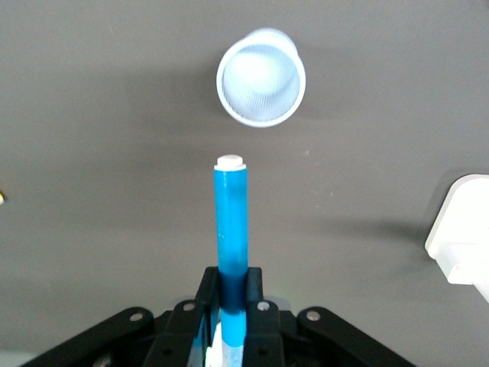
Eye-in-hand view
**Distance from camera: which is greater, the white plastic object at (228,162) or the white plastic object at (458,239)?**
The farther one is the white plastic object at (458,239).

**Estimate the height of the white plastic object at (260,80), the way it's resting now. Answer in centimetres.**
It's 10.3 cm tall.

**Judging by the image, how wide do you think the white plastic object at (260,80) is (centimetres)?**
I'd say 8.7 cm.

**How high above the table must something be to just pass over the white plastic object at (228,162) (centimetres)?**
It reaches 28.8 cm.

